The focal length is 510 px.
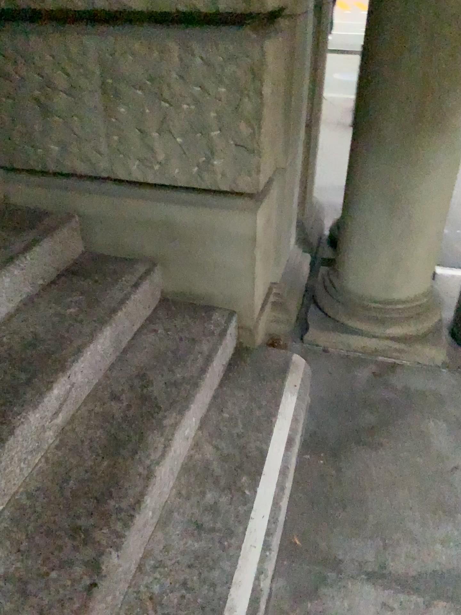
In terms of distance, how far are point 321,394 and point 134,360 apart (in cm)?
77

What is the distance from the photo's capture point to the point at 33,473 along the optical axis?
1.27 m

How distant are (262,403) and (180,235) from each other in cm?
66

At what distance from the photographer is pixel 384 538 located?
4.85ft

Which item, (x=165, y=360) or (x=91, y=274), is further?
(x=91, y=274)

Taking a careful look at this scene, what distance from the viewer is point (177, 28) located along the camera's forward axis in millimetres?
1510

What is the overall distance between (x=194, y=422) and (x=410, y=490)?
716mm

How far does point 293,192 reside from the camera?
230 centimetres

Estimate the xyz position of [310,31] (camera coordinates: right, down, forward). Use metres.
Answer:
(0.36, -1.20, 2.26)

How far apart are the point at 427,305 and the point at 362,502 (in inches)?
36.8

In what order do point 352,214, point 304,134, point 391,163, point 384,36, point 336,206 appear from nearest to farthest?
point 384,36, point 391,163, point 352,214, point 304,134, point 336,206

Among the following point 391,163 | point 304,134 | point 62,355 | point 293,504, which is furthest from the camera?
point 304,134

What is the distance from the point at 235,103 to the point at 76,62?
519mm

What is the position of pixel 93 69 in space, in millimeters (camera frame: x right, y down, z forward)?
(-424, -722, 1589)

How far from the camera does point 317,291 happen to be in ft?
7.54

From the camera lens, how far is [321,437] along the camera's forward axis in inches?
70.9

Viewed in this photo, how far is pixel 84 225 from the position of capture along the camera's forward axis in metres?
1.92

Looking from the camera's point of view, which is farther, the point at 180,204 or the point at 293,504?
the point at 180,204

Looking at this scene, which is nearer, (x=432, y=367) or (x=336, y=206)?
(x=432, y=367)

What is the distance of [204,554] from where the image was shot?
1.28m

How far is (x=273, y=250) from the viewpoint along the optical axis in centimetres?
213

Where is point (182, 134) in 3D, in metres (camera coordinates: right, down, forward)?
(-0.15, -0.53, 1.63)

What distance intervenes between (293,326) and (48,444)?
50.8 inches
